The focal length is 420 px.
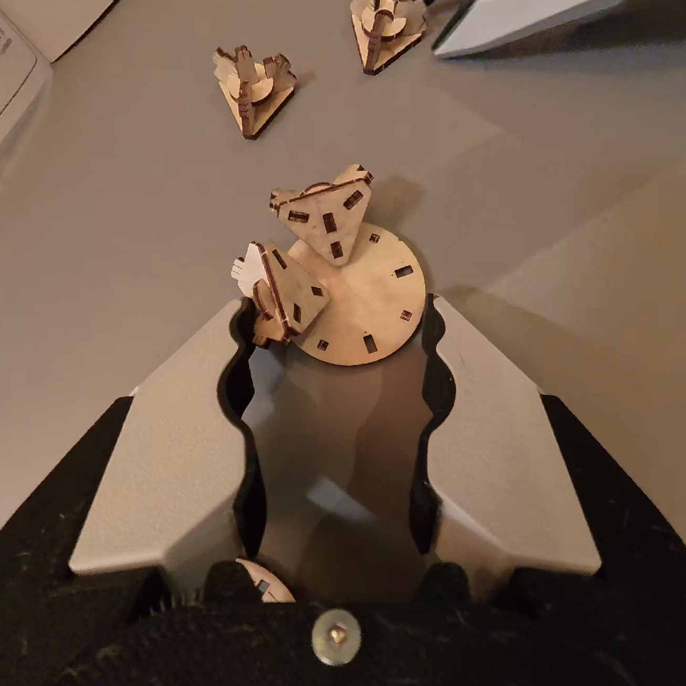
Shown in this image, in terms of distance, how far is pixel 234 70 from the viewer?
15.7 centimetres

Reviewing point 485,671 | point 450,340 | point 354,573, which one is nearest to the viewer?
point 485,671

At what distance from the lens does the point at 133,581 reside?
0.059 metres

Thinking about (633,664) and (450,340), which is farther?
(450,340)

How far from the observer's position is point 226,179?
0.164 meters

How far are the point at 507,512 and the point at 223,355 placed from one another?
0.233 feet

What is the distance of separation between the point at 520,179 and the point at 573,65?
2.24 inches

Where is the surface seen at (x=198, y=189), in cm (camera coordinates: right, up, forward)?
(-5.6, 5.9, 16.3)

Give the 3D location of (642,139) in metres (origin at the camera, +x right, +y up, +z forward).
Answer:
(0.117, 0.079, 0.165)

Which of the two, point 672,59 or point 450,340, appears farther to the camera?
point 672,59

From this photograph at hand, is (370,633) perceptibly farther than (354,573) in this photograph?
No

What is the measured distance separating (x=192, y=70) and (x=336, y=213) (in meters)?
0.102

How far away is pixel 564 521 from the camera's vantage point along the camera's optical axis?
0.067m

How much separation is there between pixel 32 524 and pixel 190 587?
0.027 m

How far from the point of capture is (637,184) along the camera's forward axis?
16.1 cm

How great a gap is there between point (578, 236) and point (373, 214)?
77 mm

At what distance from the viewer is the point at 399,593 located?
0.431ft

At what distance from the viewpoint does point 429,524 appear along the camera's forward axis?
76 mm

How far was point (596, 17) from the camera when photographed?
0.582ft

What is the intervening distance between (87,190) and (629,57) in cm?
22.3

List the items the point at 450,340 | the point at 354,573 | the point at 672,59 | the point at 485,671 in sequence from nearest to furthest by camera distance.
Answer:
the point at 485,671, the point at 450,340, the point at 354,573, the point at 672,59

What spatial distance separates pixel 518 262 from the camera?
15.5 cm

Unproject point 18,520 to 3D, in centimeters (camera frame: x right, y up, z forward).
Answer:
(-5.2, -2.8, 6.6)
